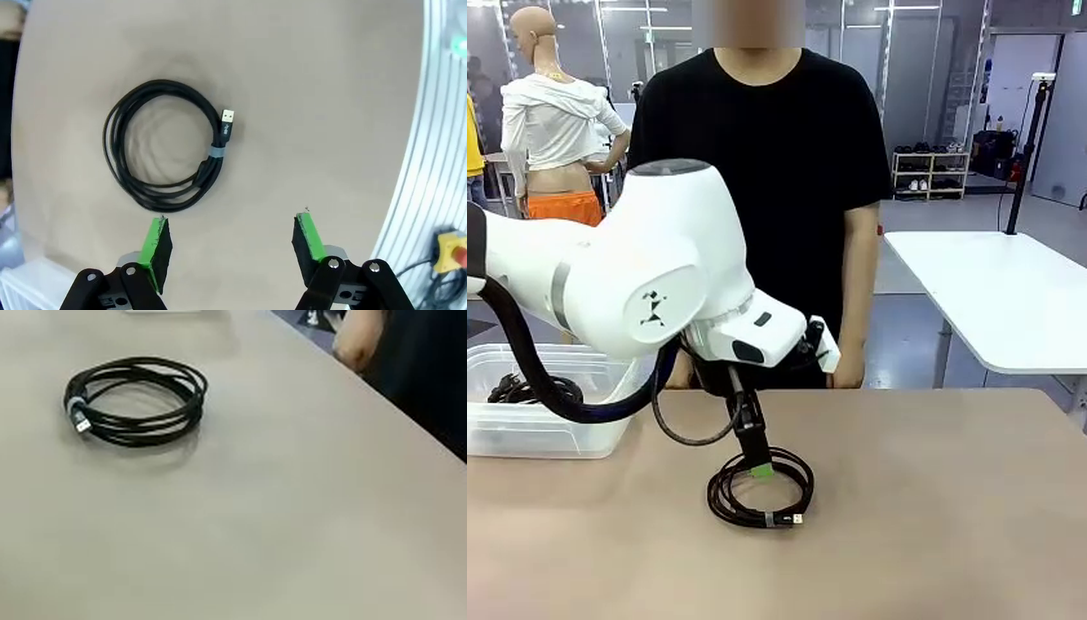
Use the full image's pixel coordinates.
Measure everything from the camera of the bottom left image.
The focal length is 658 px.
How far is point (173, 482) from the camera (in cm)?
57.1
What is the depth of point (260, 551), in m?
0.508
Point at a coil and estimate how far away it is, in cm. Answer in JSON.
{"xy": [137, 399], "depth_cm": 68.1}
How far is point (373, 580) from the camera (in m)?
0.490
